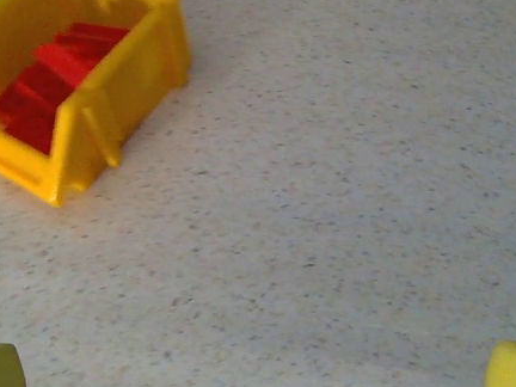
**Along the gripper frame's vertical axis, how far is the yellow bin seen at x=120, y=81 from where the gripper points? Measure in cm.**
Up 0.2 centimeters

**how far is the yellow bin in front of gripper along the direction its pointing
A: 24.2 centimeters
B: 14.9 centimeters
C: 39.2 centimeters
D: 63.5 centimeters**
A

**Should the end effector go left or right so it's aligned with the yellow bin?
A: left
B: right**
A

